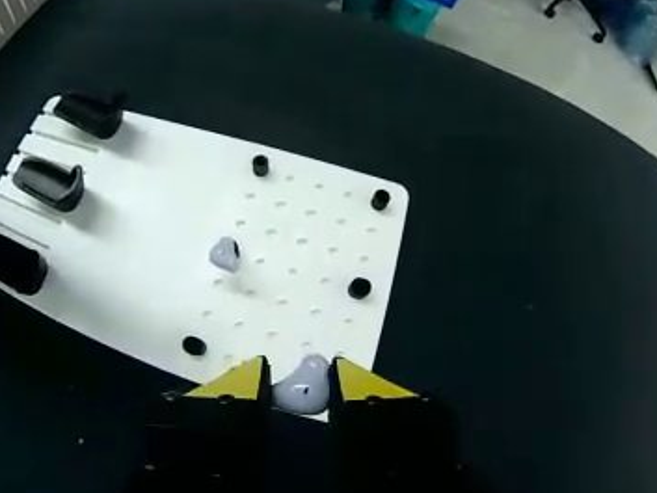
Q: From where this photo was taken, how far away is the surface at (477, 426) in cm?
A: 22.4 centimeters
Q: Need depth of the surface at (536, 311) from the camera. [cm]
A: 25.5 centimeters
Q: What distance separates the surface at (90, 201) from the surface at (536, 311) in cm?
A: 32.2 centimeters
Q: Let me know the depth of the surface at (220, 185). [cm]
A: 24.5 centimeters
Q: what is distance of the surface at (496, 486) to the camera
[cm]
A: 21.1 centimeters
Q: Tell me the distance from the viewpoint to the surface at (147, 395). [cm]
A: 20.4 centimeters
Q: Please tell me the depth of the surface at (486, 428) as seen from the camera. [cm]
A: 22.3 centimeters
Q: Find the depth of the surface at (90, 201). [cm]
A: 22.9 centimeters
